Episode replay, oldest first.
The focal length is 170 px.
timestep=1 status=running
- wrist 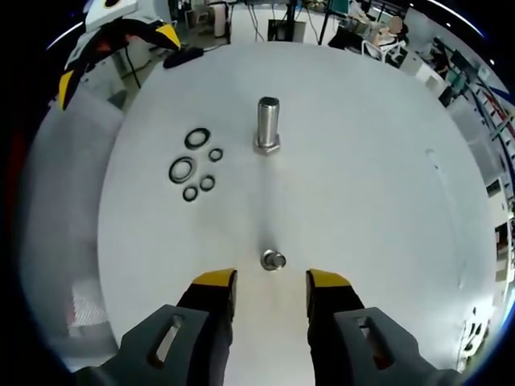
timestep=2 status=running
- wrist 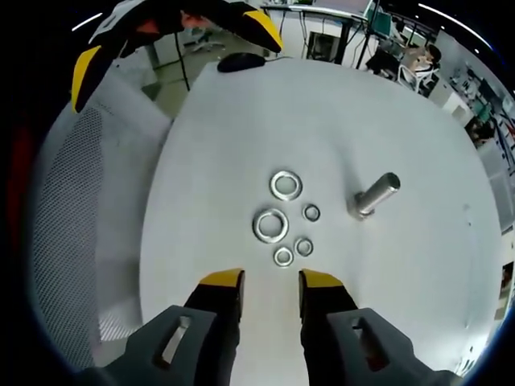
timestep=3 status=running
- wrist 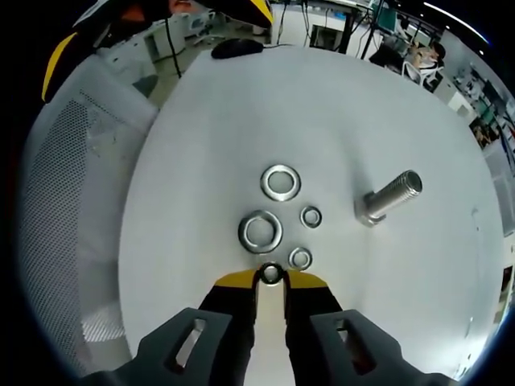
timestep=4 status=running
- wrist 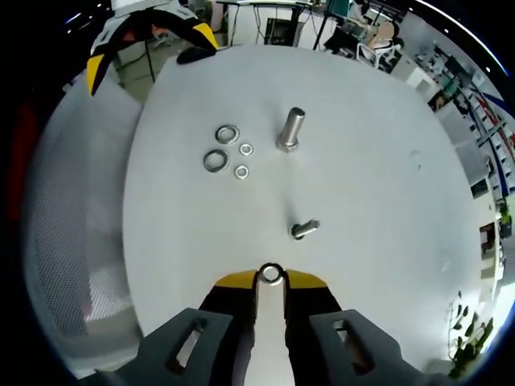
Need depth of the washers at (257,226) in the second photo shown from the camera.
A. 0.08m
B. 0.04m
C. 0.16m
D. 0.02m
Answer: C
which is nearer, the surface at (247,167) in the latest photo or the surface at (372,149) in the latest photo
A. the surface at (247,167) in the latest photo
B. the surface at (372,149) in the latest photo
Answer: A
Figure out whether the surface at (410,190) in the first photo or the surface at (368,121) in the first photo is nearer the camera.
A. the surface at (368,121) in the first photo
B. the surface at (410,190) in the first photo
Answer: B
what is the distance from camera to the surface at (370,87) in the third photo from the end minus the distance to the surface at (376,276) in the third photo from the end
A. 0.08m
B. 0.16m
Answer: B
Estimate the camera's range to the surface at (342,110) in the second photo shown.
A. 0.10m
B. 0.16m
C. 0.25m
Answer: C
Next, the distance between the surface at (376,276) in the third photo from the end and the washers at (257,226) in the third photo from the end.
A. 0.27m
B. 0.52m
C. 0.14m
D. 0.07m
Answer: C
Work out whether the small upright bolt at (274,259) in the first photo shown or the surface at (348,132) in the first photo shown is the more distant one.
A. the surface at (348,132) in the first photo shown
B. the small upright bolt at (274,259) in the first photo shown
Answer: A
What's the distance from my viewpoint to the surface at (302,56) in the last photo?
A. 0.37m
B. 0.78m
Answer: A
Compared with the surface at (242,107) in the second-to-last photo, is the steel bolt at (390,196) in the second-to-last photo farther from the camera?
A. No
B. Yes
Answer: A
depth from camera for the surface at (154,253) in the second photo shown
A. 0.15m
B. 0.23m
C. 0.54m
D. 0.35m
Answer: A
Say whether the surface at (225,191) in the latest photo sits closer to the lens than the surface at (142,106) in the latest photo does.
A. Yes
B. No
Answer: A
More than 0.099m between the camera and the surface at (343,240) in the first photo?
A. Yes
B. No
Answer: A
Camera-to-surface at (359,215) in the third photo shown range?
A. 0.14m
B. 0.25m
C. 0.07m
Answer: A
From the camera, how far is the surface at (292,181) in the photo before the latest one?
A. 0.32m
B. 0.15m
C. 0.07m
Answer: B
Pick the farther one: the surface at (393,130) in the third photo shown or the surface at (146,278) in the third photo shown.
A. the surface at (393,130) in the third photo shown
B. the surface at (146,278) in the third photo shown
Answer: A
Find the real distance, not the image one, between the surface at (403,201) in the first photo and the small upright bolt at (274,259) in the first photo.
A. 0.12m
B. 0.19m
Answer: B
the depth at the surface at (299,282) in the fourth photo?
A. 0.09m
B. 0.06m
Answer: A
